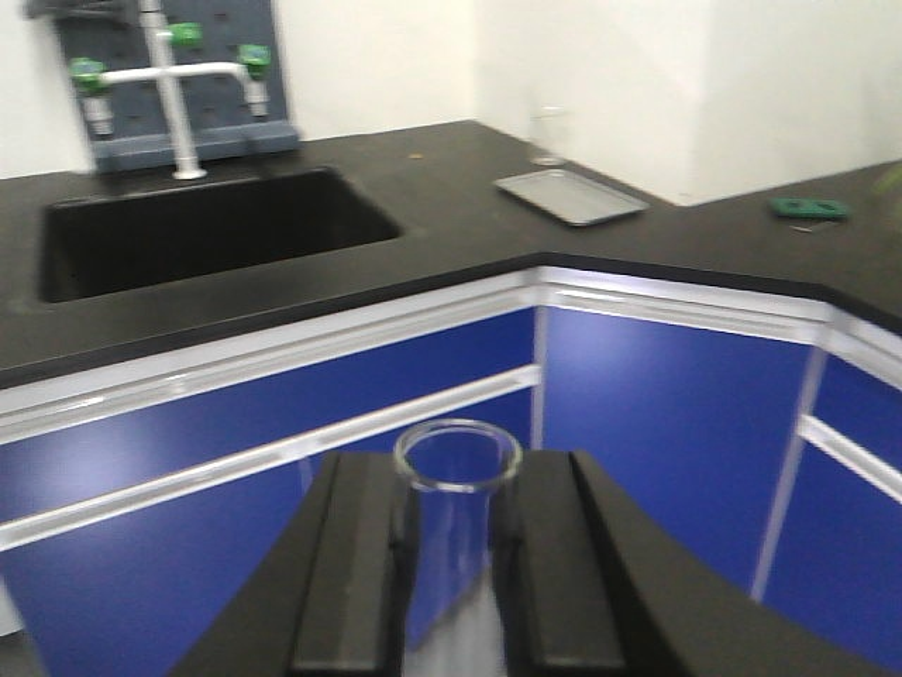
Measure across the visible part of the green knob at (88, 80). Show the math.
Physical size: about 6.1 cm
Endpoints: (88, 58), (88, 95)
Size in the image = 95 - 58 = 37 px
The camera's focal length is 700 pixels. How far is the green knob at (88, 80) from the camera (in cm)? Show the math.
Depth = focal length * physical size / size in the image = 700 * 6.1 / 37 = 115.4 cm
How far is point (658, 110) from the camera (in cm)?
111.9
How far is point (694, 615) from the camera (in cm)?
7.2
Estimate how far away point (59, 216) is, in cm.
117.2
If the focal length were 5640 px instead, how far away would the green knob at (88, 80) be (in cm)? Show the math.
Depth = focal length * physical size / size in the image = 5640 * 6.1 / 37 = 929.8 cm
